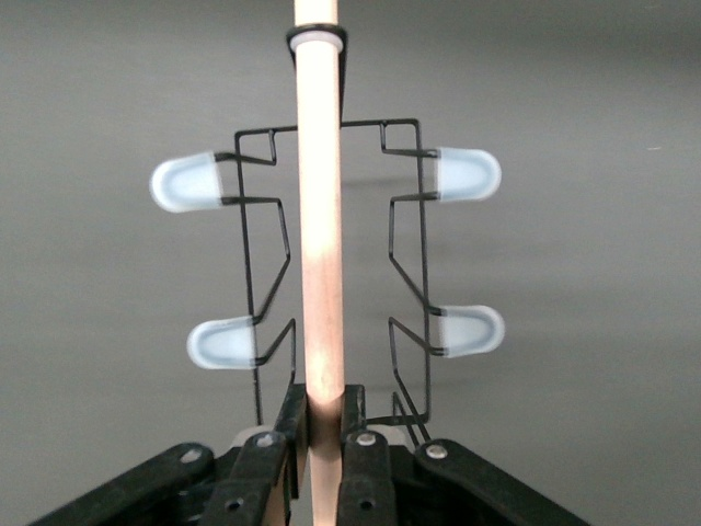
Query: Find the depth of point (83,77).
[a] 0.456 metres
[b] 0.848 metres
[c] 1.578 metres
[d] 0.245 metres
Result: a
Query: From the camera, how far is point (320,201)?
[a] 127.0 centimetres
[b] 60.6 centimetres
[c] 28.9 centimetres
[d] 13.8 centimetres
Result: d
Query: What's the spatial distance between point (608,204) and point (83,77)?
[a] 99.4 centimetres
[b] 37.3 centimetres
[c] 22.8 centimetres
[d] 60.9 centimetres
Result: d
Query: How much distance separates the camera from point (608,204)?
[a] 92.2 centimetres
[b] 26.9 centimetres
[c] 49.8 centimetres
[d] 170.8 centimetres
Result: c
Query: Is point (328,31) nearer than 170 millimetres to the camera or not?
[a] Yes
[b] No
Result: a
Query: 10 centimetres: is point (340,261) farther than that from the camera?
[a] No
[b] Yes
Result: b
